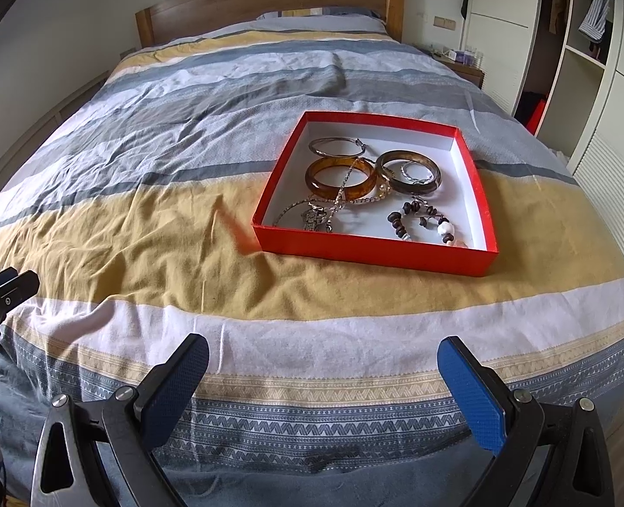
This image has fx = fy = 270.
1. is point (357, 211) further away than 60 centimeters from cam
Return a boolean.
False
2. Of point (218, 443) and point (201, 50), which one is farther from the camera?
Point (201, 50)
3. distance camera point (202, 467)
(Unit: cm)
12.7 centimeters
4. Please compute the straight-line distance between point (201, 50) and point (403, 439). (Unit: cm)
162.4 centimeters
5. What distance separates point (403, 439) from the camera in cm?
13.1 centimeters
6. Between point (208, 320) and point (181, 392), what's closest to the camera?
Point (181, 392)
